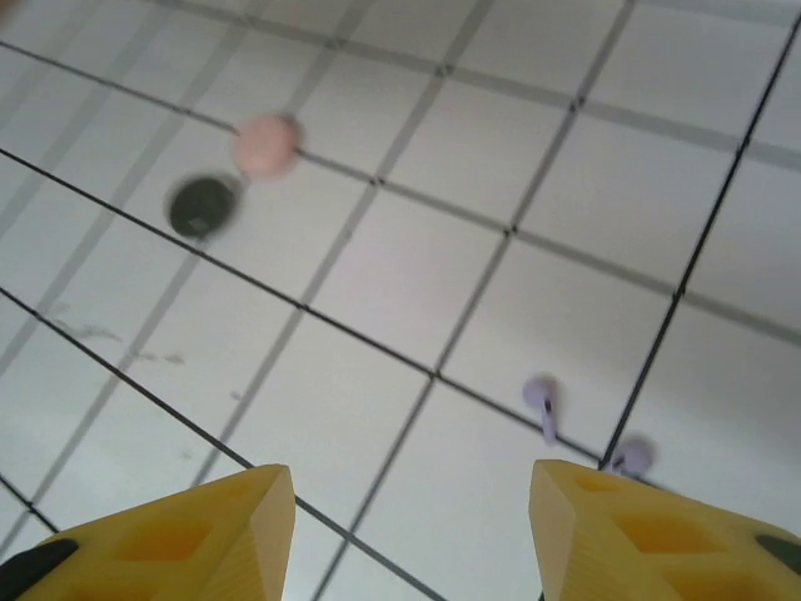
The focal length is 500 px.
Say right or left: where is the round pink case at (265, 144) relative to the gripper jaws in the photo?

Left.

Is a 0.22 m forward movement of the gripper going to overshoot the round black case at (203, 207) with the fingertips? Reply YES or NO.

NO.

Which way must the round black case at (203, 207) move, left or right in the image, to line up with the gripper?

Right.

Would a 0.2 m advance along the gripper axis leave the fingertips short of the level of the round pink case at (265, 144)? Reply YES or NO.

YES.

